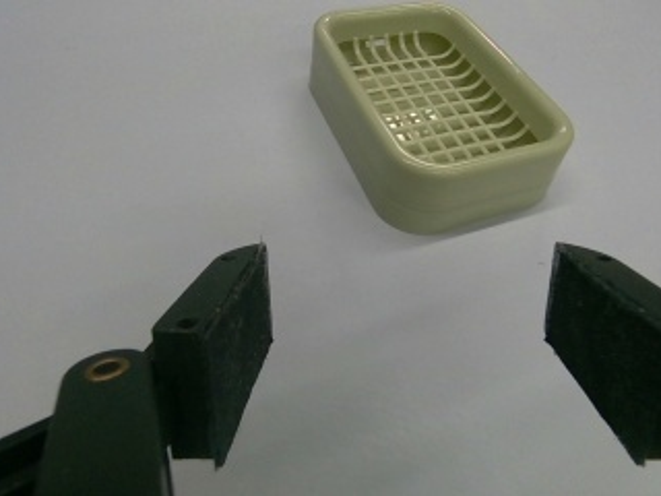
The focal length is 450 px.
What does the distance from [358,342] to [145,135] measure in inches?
5.49

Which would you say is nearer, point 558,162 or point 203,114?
point 558,162

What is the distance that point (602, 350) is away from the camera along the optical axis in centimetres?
8.0

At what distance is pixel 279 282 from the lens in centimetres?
16.9

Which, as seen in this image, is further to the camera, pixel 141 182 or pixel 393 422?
pixel 141 182

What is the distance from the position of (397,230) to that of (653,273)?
0.109 m

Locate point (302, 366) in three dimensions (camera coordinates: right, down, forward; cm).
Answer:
(-0.9, 4.0, 15.0)

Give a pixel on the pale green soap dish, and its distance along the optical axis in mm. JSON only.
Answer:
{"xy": [441, 114], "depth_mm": 213}

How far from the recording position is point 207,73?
243 millimetres

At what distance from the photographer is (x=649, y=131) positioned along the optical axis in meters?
0.233

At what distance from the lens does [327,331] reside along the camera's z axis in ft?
0.519

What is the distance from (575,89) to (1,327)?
11.64 inches

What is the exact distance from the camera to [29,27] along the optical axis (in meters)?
0.260

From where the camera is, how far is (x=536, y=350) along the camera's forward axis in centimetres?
15.6

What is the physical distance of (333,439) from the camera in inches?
5.40

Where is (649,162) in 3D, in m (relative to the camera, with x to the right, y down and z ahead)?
(0.164, -0.044, 0.218)

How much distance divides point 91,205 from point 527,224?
0.183 metres

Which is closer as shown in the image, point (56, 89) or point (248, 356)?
point (248, 356)
